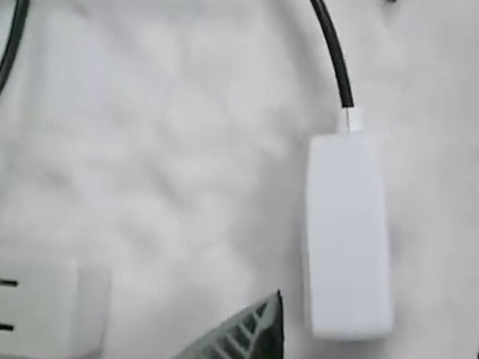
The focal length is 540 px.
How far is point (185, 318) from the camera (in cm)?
17.0
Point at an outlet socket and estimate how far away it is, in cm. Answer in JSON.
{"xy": [10, 303], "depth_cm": 15.5}
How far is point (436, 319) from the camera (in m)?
0.160
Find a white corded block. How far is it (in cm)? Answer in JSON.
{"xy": [348, 237], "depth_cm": 13.7}
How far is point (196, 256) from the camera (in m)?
0.171
